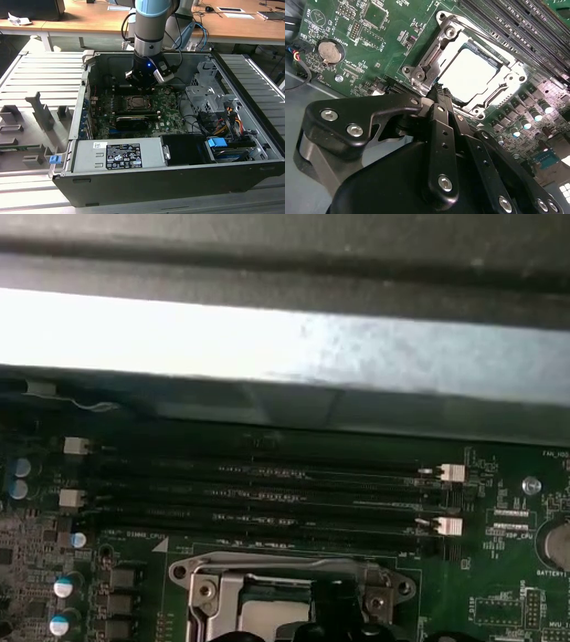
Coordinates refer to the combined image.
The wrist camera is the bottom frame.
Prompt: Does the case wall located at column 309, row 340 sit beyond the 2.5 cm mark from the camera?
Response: yes

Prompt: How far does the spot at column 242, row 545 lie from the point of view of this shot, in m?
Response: 0.183 m

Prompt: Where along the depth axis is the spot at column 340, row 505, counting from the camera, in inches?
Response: 7.2 in

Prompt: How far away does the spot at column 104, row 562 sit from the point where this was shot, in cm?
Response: 18.5 cm

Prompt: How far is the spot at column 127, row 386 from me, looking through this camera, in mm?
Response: 155 mm

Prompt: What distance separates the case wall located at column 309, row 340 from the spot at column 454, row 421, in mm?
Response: 126 mm

